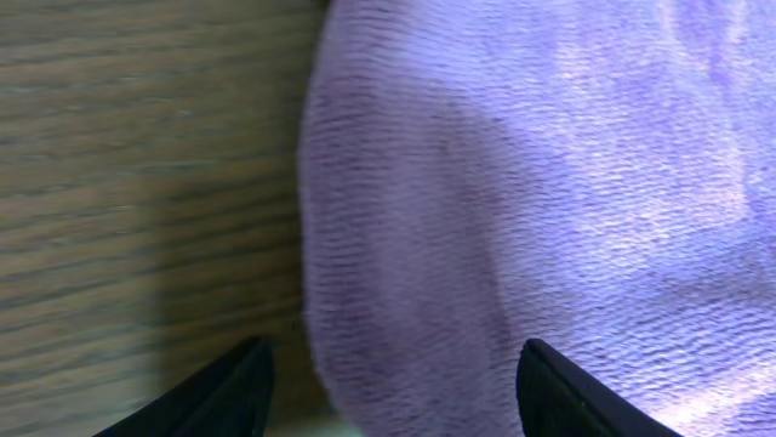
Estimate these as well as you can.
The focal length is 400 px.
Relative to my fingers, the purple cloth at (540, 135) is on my right.
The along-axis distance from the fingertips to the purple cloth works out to 39 millimetres.
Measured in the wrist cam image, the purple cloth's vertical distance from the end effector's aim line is 45 millimetres up.
